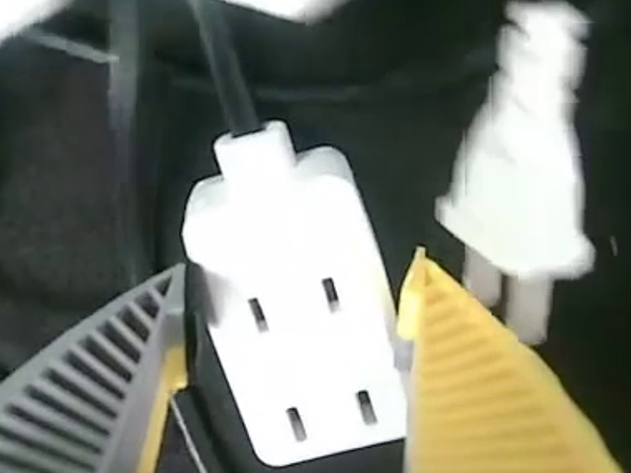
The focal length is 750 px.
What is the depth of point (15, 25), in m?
0.108
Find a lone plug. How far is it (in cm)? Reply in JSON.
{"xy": [527, 183], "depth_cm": 11.2}
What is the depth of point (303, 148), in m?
0.124
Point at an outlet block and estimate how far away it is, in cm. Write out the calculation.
Position in the image: (294, 349)
Edge pixels: (207, 316), (383, 266)
Size in pixels = √((383 - 207)² + (316 - 266)²) = 183 px
True size ≈ 2.9 cm
Distance from the camera = focal length · true size / size in pixels = 750 · 2.9 / 183 = 11.9 cm
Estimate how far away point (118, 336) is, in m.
0.109
